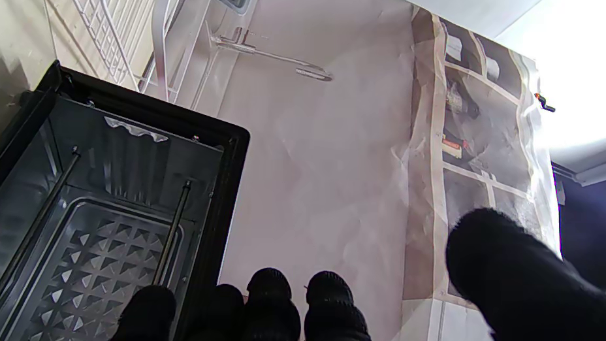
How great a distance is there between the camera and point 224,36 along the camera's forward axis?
2.536 feet

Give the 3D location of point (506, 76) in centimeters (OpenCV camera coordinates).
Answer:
(57.5, -26.7, 104.6)

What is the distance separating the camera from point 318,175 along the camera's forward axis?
0.734m

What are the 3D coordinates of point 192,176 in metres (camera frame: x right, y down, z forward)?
(-0.109, 0.006, 0.344)

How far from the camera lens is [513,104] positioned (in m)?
1.017

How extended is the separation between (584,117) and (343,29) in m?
1.475

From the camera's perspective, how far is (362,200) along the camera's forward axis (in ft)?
2.455

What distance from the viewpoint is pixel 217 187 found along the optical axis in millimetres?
286

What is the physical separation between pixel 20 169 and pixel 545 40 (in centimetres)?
159.7

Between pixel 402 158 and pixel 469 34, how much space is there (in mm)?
504

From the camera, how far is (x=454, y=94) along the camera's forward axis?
94.4 centimetres

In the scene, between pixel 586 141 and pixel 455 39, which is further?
pixel 586 141

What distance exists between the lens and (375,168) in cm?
78.7

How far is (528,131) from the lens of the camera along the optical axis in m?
0.998

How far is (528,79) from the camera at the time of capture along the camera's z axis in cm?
107.6

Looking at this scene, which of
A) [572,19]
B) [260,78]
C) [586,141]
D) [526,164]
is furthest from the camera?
[586,141]

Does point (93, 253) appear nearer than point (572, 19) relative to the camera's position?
Yes

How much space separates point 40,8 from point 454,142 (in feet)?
2.786

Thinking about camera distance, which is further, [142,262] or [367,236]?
[367,236]

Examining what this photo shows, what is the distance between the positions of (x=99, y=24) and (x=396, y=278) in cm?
64.7

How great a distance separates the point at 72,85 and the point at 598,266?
2704 millimetres

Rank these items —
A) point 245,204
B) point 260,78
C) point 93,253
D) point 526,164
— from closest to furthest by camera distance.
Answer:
point 93,253 → point 245,204 → point 260,78 → point 526,164

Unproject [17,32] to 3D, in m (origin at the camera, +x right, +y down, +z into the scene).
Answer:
(-0.212, -0.102, 0.246)
